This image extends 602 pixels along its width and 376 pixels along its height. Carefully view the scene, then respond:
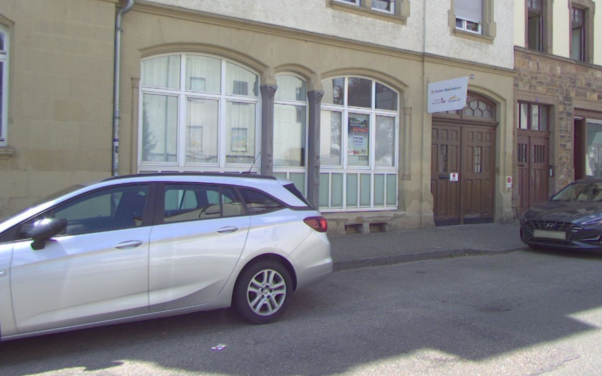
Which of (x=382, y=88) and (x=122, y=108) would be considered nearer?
(x=122, y=108)

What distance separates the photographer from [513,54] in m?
13.3

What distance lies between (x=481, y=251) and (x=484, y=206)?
4.78 meters

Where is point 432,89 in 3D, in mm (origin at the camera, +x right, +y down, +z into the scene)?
(3183, -2303, 11153)

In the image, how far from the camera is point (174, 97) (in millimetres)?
8411

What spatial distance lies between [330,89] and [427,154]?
3276 millimetres

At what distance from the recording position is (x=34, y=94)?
22.3ft

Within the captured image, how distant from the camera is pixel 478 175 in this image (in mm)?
13072

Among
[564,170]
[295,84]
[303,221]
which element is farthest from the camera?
[564,170]

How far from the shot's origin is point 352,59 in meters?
10.2

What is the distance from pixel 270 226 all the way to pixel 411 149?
7.45 meters

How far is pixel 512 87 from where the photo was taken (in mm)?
13400

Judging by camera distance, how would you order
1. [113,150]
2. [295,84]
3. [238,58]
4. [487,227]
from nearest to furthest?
[113,150] → [238,58] → [295,84] → [487,227]

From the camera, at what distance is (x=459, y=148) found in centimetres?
1255

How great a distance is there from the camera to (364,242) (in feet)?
28.9

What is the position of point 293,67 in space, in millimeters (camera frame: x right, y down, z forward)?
(-169, -2451, 9581)

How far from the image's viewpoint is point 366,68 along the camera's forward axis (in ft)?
34.8

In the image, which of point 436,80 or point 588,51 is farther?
point 588,51

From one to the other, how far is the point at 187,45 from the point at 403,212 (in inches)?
247

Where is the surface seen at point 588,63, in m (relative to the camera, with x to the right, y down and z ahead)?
(9.42, -3.94, 15.29)

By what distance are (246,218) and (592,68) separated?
1559 centimetres

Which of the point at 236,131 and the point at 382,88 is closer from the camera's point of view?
the point at 236,131

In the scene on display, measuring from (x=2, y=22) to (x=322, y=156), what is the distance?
6.49 metres
